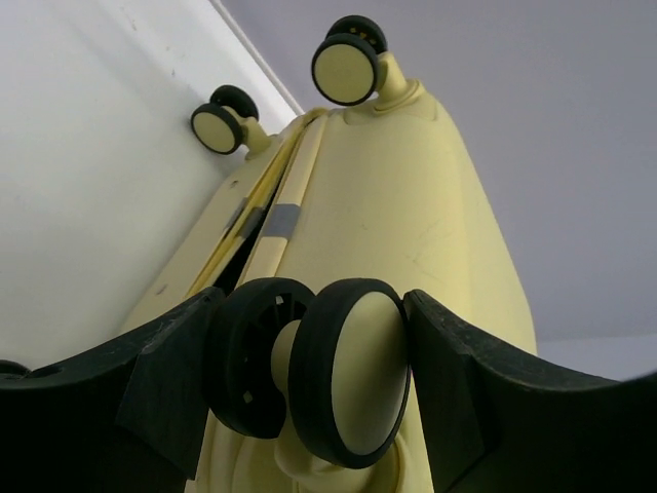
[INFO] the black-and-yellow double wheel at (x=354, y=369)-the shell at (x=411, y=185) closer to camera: the black-and-yellow double wheel
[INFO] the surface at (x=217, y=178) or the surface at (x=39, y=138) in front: the surface at (x=39, y=138)
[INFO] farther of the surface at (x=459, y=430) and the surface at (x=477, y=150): the surface at (x=477, y=150)
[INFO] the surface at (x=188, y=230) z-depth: 38.1 centimetres
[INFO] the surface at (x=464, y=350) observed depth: 8.6 centimetres
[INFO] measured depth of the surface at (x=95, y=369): 7.5 centimetres
